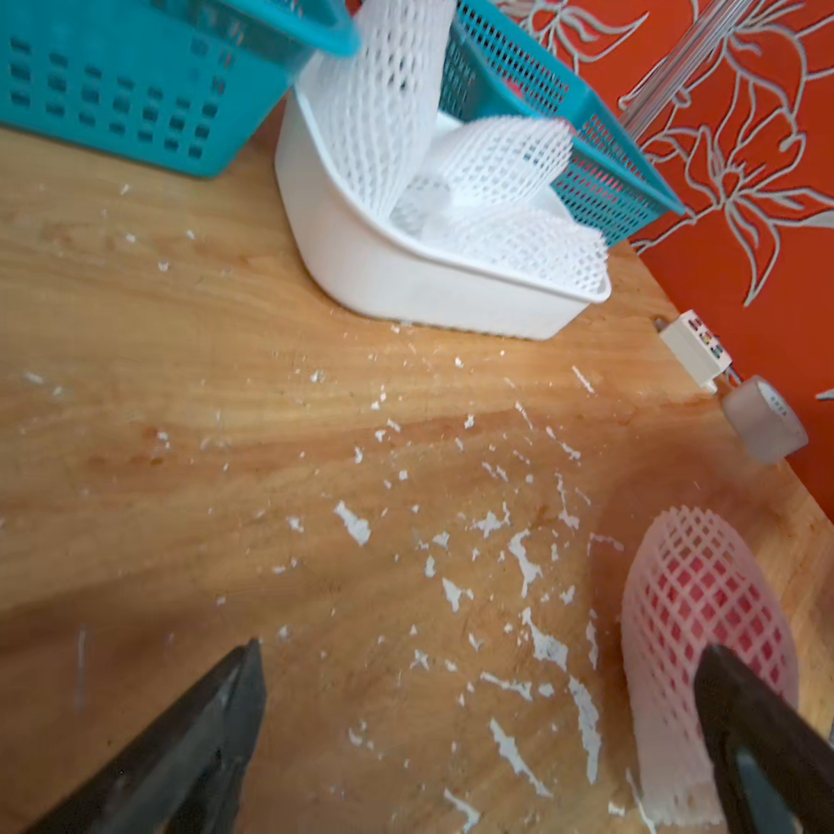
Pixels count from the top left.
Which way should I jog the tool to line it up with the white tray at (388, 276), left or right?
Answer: Left
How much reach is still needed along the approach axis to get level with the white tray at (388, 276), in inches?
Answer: 7.3 inches
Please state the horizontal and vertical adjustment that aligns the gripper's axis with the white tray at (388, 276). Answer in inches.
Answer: Left: 1.9 inches, up: 1.3 inches
